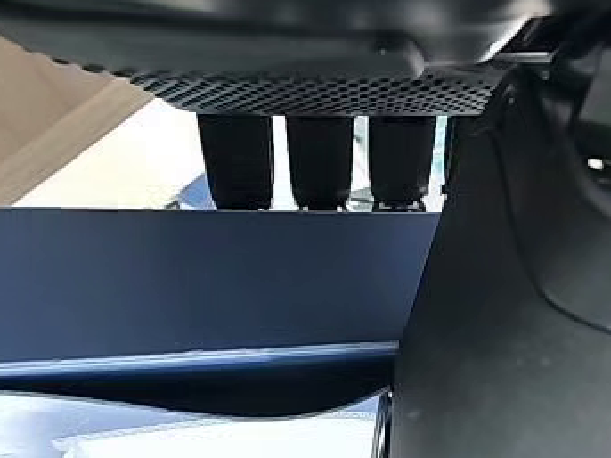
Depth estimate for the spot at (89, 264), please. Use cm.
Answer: 10.9 cm
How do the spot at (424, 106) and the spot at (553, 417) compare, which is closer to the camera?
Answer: the spot at (553, 417)
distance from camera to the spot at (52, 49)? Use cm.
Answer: 6.5 cm
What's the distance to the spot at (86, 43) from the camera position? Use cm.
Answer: 6.4 cm
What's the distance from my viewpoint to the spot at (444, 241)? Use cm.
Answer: 7.1 cm
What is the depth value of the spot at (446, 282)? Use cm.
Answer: 7.2 cm
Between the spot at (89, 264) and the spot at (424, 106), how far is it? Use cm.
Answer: 6.9 cm
